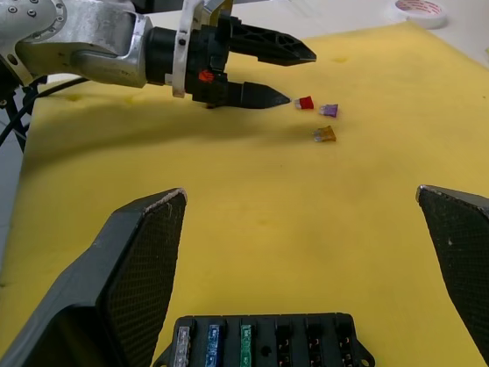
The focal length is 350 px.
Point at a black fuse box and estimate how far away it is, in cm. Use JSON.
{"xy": [300, 346], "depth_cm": 17.0}
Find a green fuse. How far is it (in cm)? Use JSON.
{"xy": [245, 328], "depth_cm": 17.2}
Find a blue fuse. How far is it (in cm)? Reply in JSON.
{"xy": [214, 352], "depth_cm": 16.2}
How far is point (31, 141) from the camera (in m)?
0.31
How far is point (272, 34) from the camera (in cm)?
29.9
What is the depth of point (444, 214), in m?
0.09
